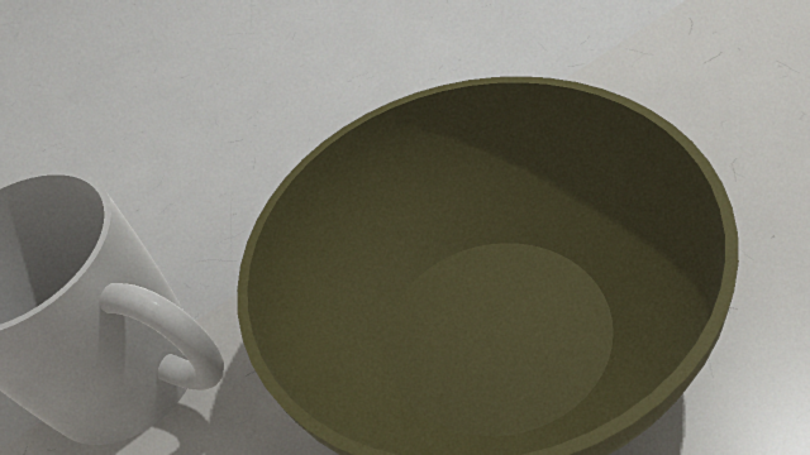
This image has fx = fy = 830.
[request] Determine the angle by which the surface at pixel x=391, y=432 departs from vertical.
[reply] 44 deg
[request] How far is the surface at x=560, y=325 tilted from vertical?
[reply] 90 deg
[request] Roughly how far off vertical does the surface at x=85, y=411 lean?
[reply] 3 deg
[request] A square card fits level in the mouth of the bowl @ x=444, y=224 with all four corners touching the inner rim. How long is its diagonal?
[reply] 145 millimeters
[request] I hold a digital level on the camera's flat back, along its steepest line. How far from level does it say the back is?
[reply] 43 deg
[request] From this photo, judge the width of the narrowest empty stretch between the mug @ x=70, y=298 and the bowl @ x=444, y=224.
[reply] 15 millimeters
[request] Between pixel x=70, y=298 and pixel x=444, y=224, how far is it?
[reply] 137 millimeters
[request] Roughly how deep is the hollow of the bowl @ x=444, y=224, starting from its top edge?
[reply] 52 millimeters
